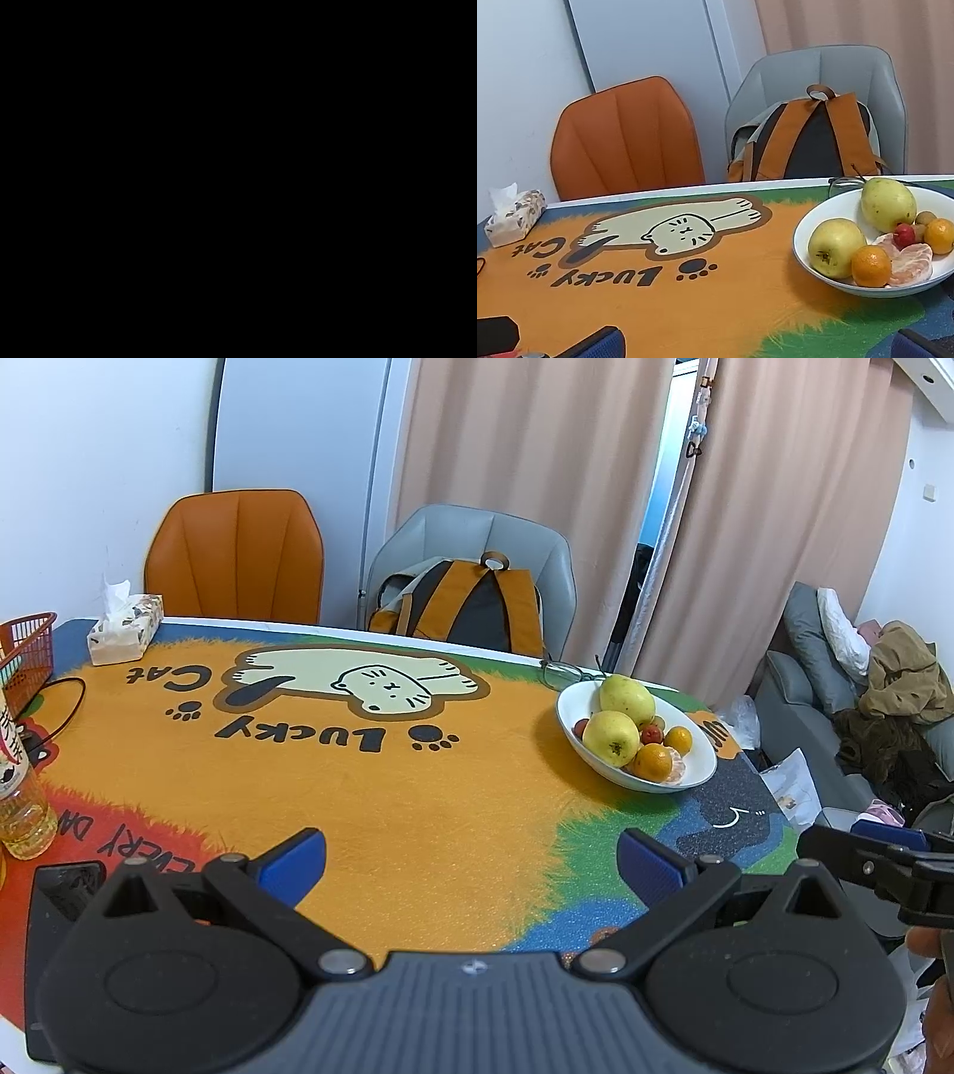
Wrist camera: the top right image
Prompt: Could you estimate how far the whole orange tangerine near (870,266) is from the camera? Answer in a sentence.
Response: The z-distance from the camera to the whole orange tangerine near (870,266) is 36.6 cm.

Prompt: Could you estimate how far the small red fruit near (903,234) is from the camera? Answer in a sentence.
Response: The z-distance from the camera to the small red fruit near (903,234) is 43.0 cm.

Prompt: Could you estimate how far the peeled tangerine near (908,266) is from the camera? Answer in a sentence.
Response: The z-distance from the camera to the peeled tangerine near (908,266) is 38.5 cm.

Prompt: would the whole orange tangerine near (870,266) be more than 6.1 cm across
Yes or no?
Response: No.

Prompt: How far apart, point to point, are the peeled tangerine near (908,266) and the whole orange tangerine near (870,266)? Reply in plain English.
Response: Straight-line distance, the peeled tangerine near (908,266) to the whole orange tangerine near (870,266): 4.9 cm.

